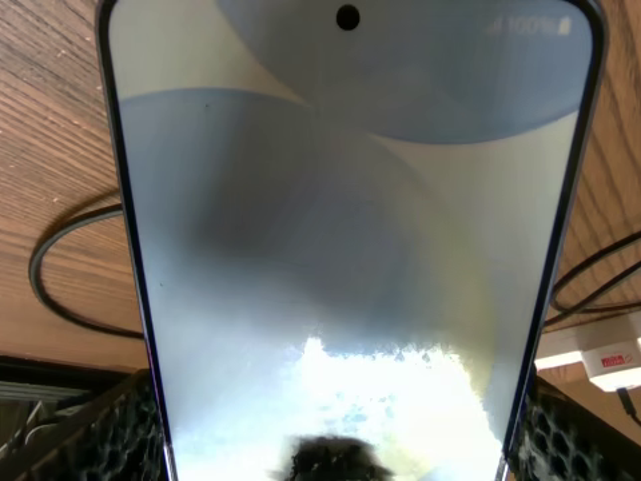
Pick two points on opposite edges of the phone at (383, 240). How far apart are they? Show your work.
Actual span ~ 6.9 cm
Edge pixels: (130, 240), (561, 240)
Span in pixels = 561 - 130 = 431 px
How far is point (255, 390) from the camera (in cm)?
8.5
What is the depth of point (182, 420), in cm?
9.0
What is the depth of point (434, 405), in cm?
8.6
